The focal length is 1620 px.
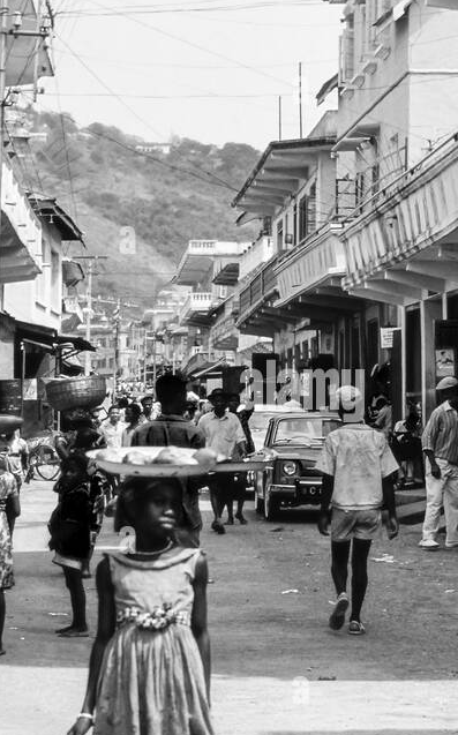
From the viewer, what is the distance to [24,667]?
34.3 feet

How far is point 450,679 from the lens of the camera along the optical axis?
10.00 metres

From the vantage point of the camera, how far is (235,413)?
25531 mm

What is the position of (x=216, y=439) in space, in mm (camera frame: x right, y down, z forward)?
(-168, 955, 21649)

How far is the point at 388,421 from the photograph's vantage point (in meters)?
27.2

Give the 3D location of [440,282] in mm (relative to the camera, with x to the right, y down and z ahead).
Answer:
(3851, -1556, 29575)

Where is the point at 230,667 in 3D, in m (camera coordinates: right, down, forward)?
(0.01, 1.92, 10.31)

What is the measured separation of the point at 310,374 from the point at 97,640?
4120 centimetres

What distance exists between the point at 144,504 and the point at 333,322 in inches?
1590

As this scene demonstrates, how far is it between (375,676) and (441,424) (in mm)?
8771

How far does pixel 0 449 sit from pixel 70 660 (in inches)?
65.6

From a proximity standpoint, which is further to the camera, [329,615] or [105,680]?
[329,615]

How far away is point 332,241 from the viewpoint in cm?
3460

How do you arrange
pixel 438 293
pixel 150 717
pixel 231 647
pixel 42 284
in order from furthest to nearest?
pixel 42 284 > pixel 438 293 > pixel 231 647 > pixel 150 717

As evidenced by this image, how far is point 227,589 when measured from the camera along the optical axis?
48.6ft

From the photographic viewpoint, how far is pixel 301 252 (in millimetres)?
38951

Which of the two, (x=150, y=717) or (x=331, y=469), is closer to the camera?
(x=150, y=717)

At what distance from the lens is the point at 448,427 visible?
1844 cm

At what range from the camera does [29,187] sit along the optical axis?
53691 millimetres

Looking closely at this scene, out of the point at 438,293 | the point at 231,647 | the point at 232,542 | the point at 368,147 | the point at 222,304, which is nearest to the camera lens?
the point at 231,647

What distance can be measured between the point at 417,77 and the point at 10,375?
21.0m

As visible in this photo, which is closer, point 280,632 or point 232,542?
point 280,632

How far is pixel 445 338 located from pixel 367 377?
1374 centimetres
